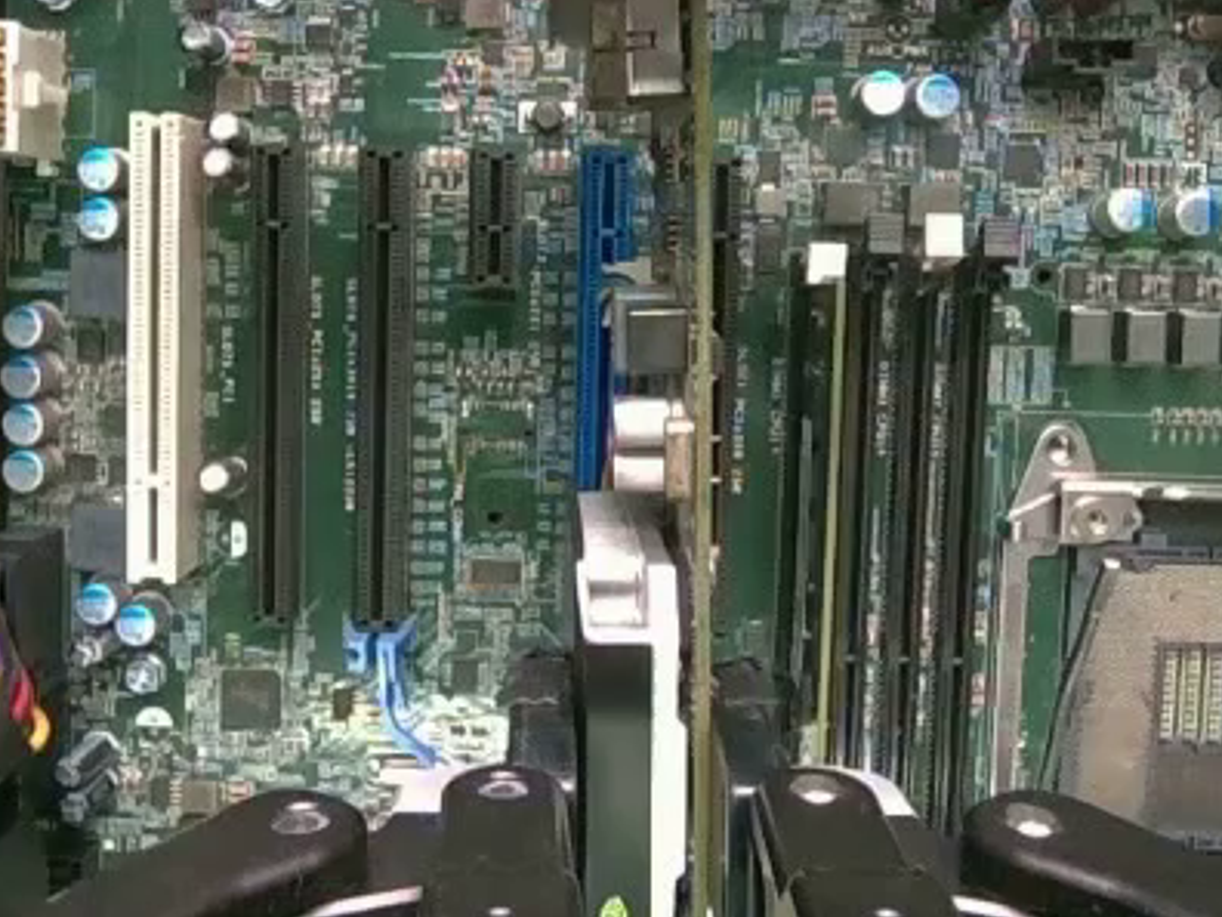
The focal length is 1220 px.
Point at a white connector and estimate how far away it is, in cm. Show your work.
Position in the image: (149, 344)
Edges: (165, 112), (165, 582)
Apparent size = 582 - 112 = 470 px
True size ≈ 8.5 cm
Depth = focal length × true size / apparent size = 1220 × 8.5 / 470 = 22.1 cm
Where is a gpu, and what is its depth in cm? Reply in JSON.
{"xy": [627, 619], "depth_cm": 13.7}
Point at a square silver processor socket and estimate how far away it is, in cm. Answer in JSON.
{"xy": [1195, 683], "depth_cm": 23.3}
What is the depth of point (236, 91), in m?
0.229
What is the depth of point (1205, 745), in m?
0.233
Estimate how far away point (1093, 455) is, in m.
0.232
